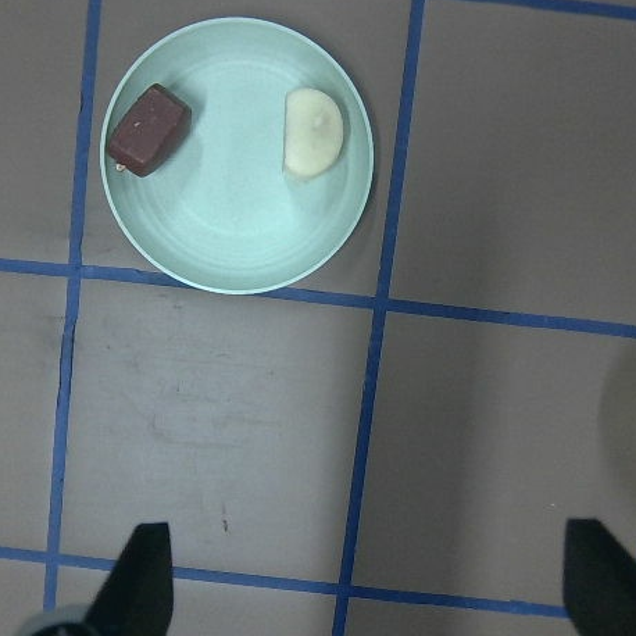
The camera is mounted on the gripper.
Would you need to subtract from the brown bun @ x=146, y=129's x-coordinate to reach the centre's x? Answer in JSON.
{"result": "no"}

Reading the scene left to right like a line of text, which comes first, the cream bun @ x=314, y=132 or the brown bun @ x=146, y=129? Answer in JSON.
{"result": "the brown bun"}

